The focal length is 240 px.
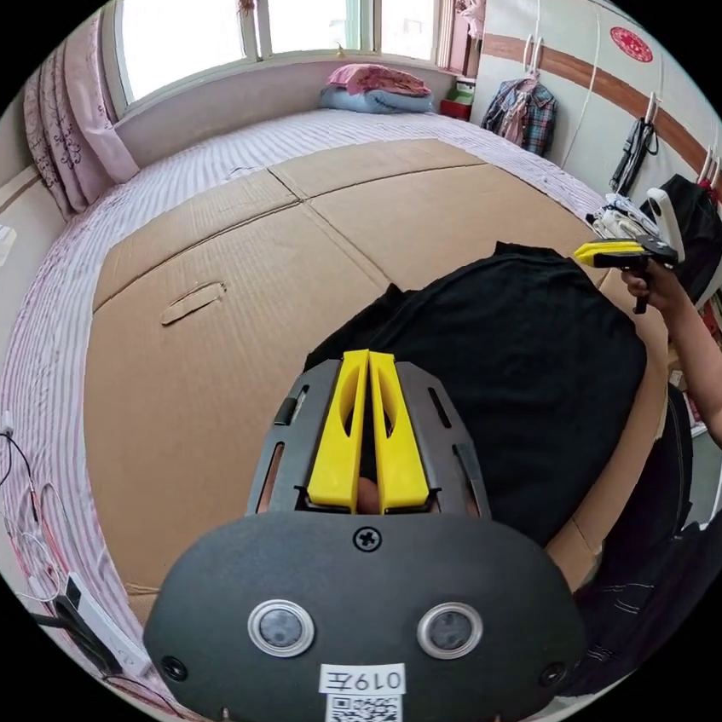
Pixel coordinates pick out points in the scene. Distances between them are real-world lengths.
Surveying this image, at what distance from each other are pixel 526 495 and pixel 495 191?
1396 millimetres

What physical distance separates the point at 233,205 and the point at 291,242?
49.7cm

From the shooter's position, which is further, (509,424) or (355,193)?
(355,193)

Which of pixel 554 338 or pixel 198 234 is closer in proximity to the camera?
pixel 554 338

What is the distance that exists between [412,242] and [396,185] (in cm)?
46.0

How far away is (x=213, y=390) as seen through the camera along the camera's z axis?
505 millimetres

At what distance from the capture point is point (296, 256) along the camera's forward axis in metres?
0.702

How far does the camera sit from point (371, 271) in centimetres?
67.3

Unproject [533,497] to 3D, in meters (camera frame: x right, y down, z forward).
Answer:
(0.364, 0.289, 0.380)

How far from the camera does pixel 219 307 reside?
2.015 feet

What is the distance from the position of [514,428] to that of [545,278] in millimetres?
556

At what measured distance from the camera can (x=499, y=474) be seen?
0.415m

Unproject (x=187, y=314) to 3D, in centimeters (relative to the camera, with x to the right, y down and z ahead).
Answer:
(-52.2, -14.0, 60.6)

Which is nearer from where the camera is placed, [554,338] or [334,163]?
[554,338]

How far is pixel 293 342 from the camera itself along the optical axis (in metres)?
0.565

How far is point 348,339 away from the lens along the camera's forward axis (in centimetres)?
56.5

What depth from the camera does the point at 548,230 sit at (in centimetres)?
85.4

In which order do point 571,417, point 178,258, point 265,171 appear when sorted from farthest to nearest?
1. point 265,171
2. point 178,258
3. point 571,417

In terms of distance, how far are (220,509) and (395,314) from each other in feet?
1.990

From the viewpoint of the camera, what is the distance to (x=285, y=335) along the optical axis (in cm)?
57.4

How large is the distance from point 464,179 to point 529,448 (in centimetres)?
134.3

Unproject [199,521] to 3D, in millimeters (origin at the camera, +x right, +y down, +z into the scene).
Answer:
(-340, 340, 370)

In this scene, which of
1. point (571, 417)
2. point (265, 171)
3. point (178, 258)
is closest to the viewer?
point (571, 417)
